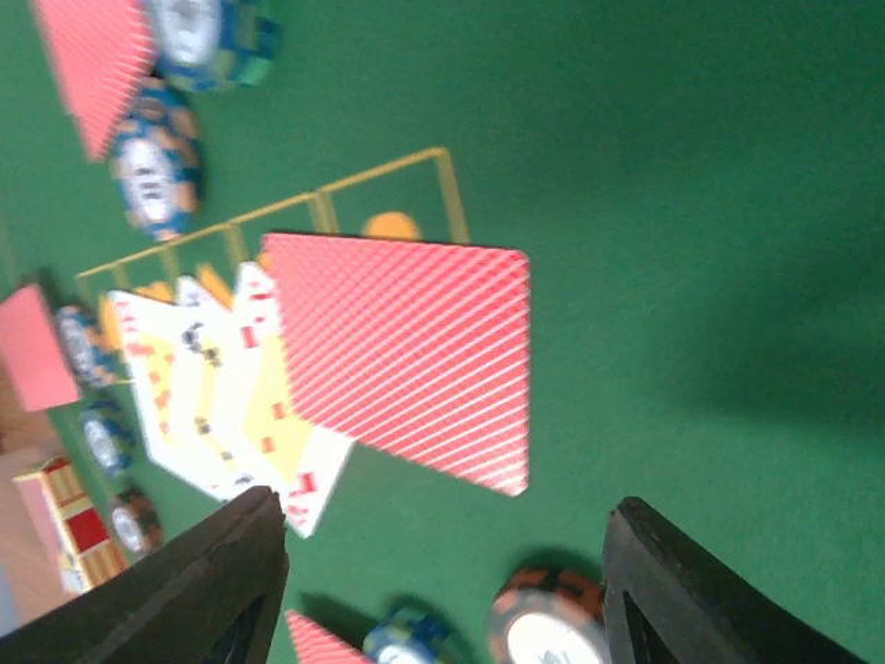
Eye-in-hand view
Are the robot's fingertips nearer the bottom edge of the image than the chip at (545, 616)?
no
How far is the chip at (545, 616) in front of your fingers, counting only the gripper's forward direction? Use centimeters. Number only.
1.8
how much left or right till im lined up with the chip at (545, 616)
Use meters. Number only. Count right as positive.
0.024
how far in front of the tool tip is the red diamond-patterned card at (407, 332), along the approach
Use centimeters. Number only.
5.8
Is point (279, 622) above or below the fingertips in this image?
below
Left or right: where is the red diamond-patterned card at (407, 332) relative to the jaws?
left
